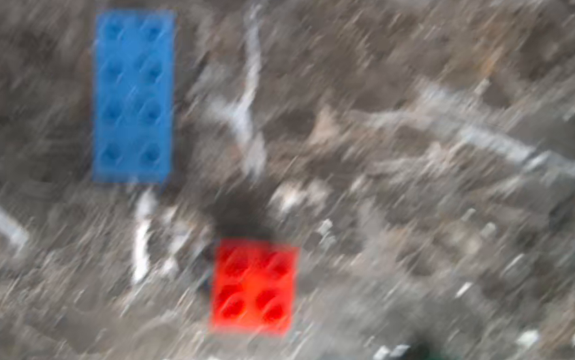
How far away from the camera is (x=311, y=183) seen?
0.23 meters

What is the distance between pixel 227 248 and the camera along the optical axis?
17.8 centimetres

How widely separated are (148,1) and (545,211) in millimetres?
214

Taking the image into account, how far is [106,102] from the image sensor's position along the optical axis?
0.613 feet

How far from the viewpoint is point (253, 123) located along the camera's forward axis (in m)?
0.22

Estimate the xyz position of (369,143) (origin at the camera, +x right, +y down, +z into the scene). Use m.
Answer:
(0.037, -0.015, 0.234)

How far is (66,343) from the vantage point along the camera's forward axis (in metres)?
0.19

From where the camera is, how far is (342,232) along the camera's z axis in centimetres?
22.7

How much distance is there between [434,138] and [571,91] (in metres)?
0.07

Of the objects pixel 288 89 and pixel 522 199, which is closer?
pixel 288 89

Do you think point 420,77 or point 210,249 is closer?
point 210,249

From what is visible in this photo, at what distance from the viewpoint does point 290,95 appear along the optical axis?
22.8 cm

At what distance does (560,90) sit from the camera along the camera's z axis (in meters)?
0.26

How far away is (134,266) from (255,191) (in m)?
0.07

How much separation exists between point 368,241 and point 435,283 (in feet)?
0.13

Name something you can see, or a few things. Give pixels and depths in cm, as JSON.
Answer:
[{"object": "long blue brick", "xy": [135, 95], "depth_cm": 19.3}]

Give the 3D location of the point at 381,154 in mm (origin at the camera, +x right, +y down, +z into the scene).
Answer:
(43, -10, 235)
